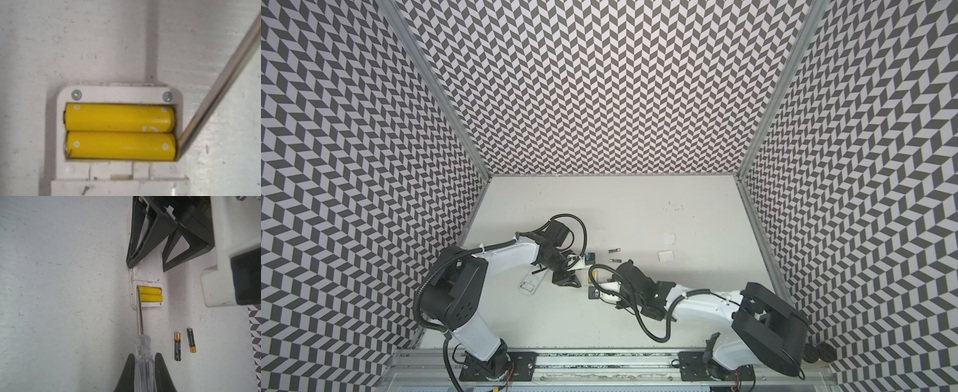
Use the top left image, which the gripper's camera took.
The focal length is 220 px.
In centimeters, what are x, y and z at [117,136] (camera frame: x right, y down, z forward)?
(-0.5, 1.4, 8.0)

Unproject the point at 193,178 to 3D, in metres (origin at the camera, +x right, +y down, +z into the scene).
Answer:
(0.028, 0.035, 0.102)

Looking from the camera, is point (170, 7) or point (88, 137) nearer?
point (88, 137)

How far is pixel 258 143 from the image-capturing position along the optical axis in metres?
0.107

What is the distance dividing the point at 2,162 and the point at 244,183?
110 millimetres

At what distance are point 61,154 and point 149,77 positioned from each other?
50 millimetres

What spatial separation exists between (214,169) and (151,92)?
4.8 centimetres

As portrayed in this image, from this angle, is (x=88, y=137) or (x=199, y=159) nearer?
(x=88, y=137)

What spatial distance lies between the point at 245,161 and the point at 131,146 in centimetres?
6.0

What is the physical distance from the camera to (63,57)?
97mm

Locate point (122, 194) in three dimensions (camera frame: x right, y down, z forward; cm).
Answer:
(-0.3, 3.2, 7.6)

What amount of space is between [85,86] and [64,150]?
0.024 m

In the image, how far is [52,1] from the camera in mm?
97

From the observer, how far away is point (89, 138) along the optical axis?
0.078m

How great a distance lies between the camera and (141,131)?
0.082m

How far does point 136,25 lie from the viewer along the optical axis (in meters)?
0.102

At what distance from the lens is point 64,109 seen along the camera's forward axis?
82 millimetres

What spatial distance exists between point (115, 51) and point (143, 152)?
0.147ft

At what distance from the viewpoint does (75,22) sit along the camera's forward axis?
0.322 feet

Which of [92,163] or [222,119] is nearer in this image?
[92,163]

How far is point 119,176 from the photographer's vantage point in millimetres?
78
